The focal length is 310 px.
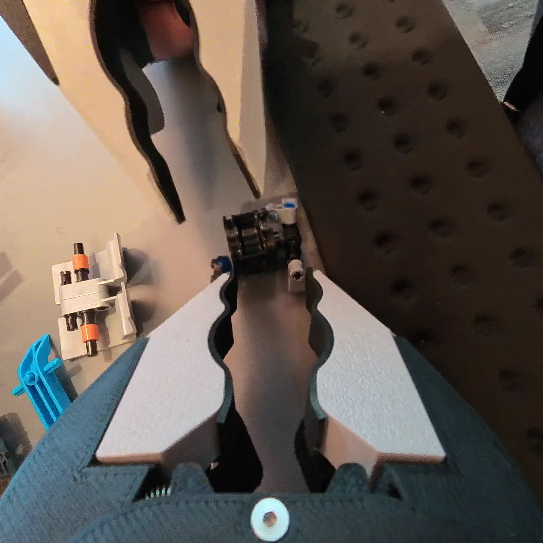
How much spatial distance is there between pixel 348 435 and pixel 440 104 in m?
0.155

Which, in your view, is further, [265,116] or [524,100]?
[265,116]

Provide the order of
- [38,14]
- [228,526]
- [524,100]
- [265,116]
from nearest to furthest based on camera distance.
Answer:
[228,526]
[38,14]
[524,100]
[265,116]

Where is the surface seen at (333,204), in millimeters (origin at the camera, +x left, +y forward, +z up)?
(-28, 145, 29)

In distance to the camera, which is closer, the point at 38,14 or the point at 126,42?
the point at 38,14

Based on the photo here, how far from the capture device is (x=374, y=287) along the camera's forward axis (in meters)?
0.130

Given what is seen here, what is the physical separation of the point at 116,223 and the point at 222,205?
0.213 ft

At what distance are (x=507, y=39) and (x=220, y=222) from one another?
1.871m

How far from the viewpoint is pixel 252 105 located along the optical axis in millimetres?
124

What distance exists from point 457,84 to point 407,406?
0.509 ft

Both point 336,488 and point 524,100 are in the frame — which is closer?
point 336,488

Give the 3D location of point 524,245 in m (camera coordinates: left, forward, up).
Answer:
(-0.101, 0.125, 0.009)

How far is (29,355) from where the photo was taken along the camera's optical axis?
16.1 centimetres

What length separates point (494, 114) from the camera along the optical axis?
0.147m

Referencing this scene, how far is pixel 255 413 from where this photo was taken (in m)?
0.140

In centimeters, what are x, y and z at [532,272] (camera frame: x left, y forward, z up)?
(-10.3, 12.2, -0.1)

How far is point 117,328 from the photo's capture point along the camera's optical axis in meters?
0.163

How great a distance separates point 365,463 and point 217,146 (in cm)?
18.0

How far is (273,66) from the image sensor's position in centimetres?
17.5

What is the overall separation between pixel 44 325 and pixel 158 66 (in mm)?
177

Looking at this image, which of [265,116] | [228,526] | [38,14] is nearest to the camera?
[228,526]

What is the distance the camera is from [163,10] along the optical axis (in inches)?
6.12

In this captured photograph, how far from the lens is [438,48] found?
0.531 feet
